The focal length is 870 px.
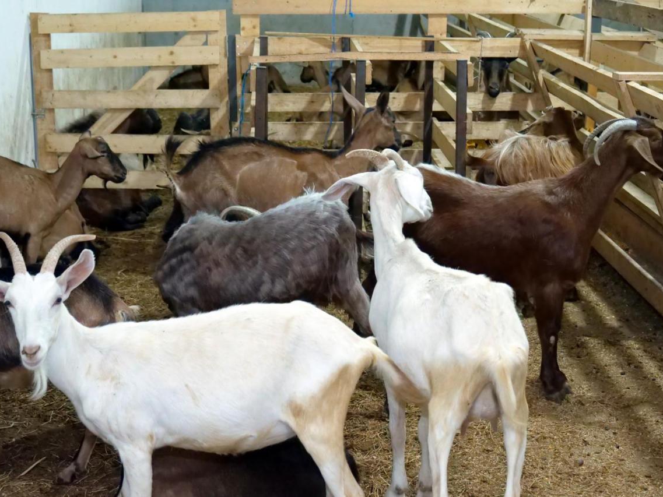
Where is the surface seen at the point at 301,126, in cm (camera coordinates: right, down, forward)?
(-29, -117, 839)

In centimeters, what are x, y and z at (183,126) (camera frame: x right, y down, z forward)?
(-172, -143, 1021)

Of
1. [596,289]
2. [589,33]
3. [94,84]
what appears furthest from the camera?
[94,84]

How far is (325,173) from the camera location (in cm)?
698

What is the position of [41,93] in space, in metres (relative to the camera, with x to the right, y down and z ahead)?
(-2.76, -1.48, 8.36)

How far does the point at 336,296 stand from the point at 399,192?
1.10 metres

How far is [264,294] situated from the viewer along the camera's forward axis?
16.9 feet

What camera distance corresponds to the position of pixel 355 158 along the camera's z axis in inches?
286

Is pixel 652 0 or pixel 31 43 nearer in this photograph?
pixel 31 43

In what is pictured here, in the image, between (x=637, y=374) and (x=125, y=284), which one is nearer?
(x=637, y=374)

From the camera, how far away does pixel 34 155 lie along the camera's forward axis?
8.55 meters

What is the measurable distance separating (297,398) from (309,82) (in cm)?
1150

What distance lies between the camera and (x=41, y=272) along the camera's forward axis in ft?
12.2

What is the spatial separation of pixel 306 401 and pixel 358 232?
2.57m

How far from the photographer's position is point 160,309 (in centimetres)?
689

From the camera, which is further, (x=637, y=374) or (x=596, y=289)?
(x=596, y=289)

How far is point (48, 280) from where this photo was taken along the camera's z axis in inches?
147

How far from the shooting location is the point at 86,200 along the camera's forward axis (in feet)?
28.8

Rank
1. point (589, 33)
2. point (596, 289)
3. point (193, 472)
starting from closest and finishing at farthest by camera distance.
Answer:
point (193, 472), point (596, 289), point (589, 33)

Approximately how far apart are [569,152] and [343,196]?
2.27 m

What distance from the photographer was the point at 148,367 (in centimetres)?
372

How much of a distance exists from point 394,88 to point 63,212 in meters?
5.82

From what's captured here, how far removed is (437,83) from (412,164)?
1164 millimetres
